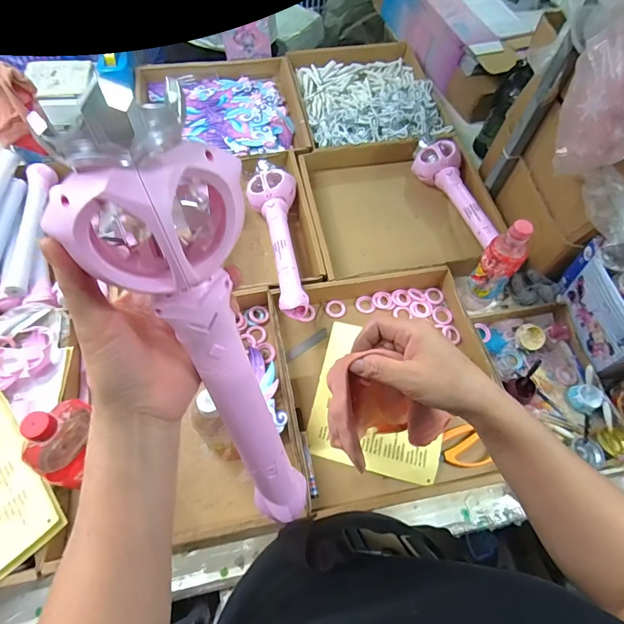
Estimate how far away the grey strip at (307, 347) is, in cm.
71.7
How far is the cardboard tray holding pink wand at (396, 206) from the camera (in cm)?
86.4
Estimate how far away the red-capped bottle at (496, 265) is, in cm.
68.9
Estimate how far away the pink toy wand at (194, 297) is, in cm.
28.5
